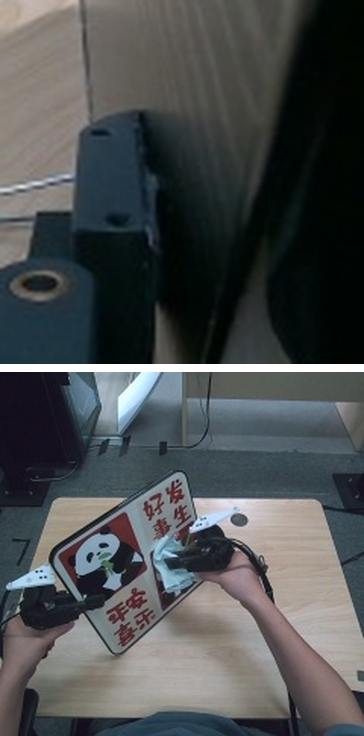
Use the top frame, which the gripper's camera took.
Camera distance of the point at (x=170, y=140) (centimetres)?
9.4
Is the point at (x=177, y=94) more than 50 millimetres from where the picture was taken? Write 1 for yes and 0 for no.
1
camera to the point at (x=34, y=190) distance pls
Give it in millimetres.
294
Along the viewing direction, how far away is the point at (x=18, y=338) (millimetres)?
67
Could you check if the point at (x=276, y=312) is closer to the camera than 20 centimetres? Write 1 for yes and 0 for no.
1
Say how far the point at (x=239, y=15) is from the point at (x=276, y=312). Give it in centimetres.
2.7
